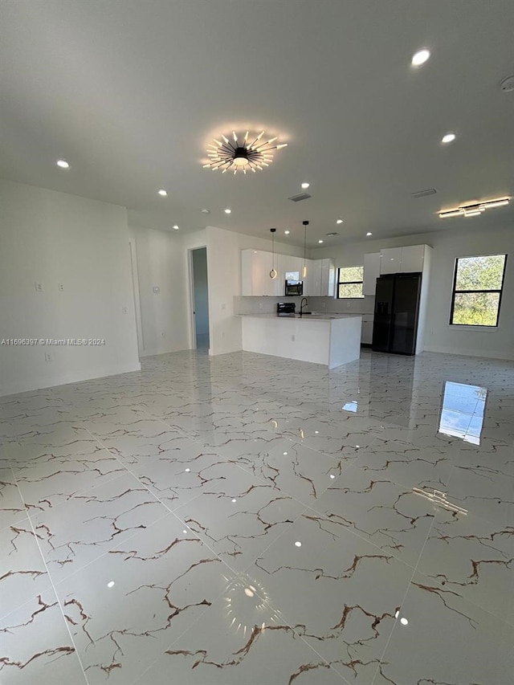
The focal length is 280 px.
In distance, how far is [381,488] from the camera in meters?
1.92

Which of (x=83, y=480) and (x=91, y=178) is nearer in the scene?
(x=83, y=480)

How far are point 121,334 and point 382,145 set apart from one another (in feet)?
15.1

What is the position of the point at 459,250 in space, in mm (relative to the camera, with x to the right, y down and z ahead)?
(4463, -2033, 6164)

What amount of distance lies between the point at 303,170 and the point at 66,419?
394 centimetres

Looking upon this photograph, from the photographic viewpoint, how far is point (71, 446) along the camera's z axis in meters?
2.48

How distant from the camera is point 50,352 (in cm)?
418

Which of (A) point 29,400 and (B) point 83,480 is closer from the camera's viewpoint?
(B) point 83,480

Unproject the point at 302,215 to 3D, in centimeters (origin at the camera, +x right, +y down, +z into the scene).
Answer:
(84, -236, 520)

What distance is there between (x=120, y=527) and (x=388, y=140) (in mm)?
3827

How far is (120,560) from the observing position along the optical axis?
1412 mm

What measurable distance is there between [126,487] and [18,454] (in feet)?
3.89

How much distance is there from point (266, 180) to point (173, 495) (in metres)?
3.68

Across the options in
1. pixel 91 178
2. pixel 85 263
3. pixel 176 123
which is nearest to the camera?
pixel 176 123

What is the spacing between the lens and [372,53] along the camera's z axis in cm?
178

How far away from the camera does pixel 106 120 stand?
241 centimetres

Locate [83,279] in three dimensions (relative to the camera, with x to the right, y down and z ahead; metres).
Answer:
(-2.74, -1.00, 4.41)

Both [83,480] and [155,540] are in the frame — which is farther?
[83,480]

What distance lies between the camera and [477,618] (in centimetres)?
114

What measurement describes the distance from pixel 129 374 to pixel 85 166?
3062mm

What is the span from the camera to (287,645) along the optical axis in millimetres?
1060

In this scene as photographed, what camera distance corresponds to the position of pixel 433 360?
588 cm

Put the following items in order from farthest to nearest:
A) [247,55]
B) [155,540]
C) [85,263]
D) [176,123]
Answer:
1. [85,263]
2. [176,123]
3. [247,55]
4. [155,540]
